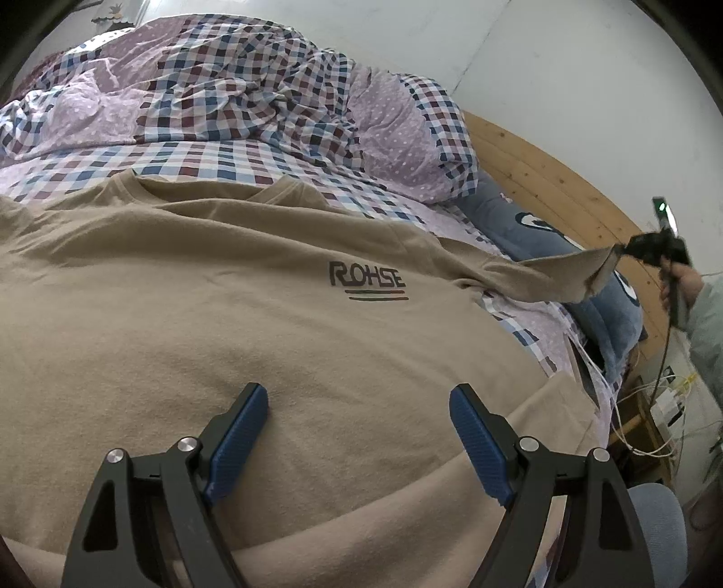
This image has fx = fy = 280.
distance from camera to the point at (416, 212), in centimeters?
53.1 centimeters.
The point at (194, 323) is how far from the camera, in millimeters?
130 millimeters.
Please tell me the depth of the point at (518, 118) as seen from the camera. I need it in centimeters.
86.1 centimeters.
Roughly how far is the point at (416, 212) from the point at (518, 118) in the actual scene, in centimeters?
96.6 centimeters.
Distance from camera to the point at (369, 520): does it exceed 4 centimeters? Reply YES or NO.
YES.
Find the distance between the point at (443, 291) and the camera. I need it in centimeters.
30.1 centimeters.
